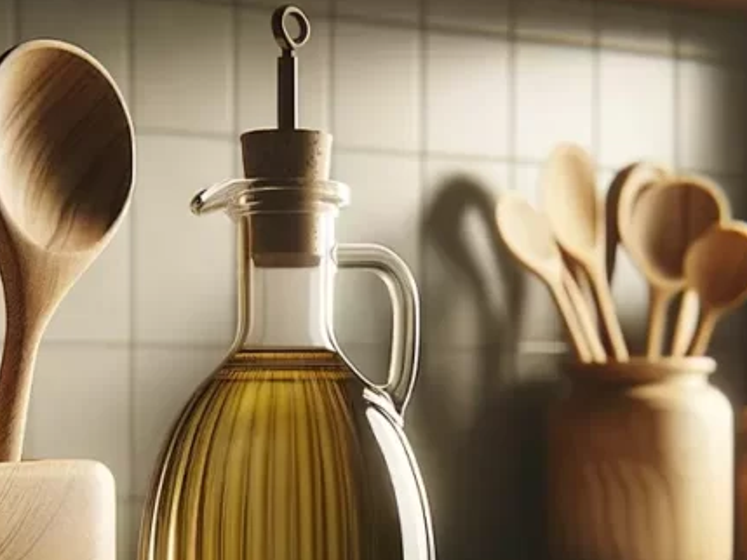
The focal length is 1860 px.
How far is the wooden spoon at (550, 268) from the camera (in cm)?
189.4
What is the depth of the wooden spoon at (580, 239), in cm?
193.7
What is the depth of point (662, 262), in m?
1.964
